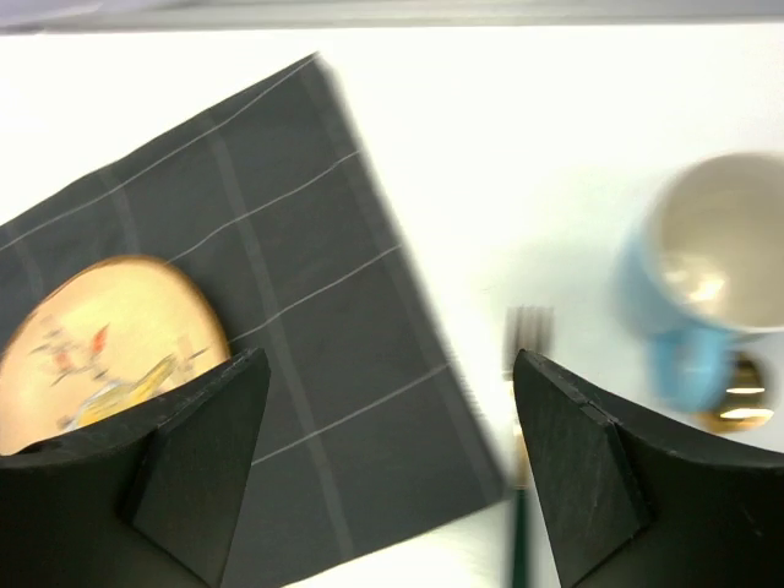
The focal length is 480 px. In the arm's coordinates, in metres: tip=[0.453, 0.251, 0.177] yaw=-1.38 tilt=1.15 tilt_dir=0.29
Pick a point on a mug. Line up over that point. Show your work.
Mug: at (701, 284)
Spot straight below the gripper: (448, 396)
Gap right in the image ≈ 0.157 m
Gap up in the image ≈ 0.065 m
Image right, in the arm's axes = (cos(yaw), sin(yaw)) = (cos(-1.38), sin(-1.38)) = (0.190, -0.982)
Image up, in the arm's axes = (-sin(yaw), cos(yaw)) = (0.982, 0.190)
Move = gap right * image right + gap up * image up = 0.157 * (0.190, -0.982) + 0.065 * (0.982, 0.190) = (0.094, -0.142) m
Target = tip + move = (0.453, 0.251) + (0.094, -0.142) = (0.547, 0.109) m
Length of the move = sqrt(0.094^2 + (-0.142)^2) = 0.170 m
Lined up before moving (within 0.02 m)? 0.170 >= 0.02, so no
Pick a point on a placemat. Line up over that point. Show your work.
Placemat: at (254, 199)
Spot straight below the gripper: (448, 396)
Gap right in the image ≈ -0.148 m
Gap up in the image ≈ 0.156 m
Image right, in the arm's axes = (cos(yaw), sin(yaw)) = (cos(-1.38), sin(-1.38)) = (0.190, -0.982)
Image up, in the arm's axes = (-sin(yaw), cos(yaw)) = (0.982, 0.190)
Move = gap right * image right + gap up * image up = -0.148 * (0.190, -0.982) + 0.156 * (0.982, 0.190) = (0.125, 0.175) m
Target = tip + move = (0.453, 0.251) + (0.125, 0.175) = (0.578, 0.426) m
Length of the move = sqrt(0.125^2 + 0.175^2) = 0.215 m
Lined up before moving (within 0.02 m)? 0.215 >= 0.02, so no
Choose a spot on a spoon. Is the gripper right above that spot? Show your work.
Spoon: at (744, 409)
Spot straight below the gripper: (448, 396)
Gap right in the image ≈ 0.161 m
Gap up in the image ≈ -0.011 m
Image right, in the arm's axes = (cos(yaw), sin(yaw)) = (cos(-1.38), sin(-1.38)) = (0.190, -0.982)
Image up, in the arm's axes = (-sin(yaw), cos(yaw)) = (0.982, 0.190)
Move = gap right * image right + gap up * image up = 0.161 * (0.190, -0.982) + (-0.011) * (0.982, 0.190) = (0.020, -0.160) m
Target = tip + move = (0.453, 0.251) + (0.020, -0.160) = (0.473, 0.091) m
Length of the move = sqrt(0.020^2 + (-0.160)^2) = 0.161 m
Lined up (within 0.02 m)? 0.161 >= 0.02, so no
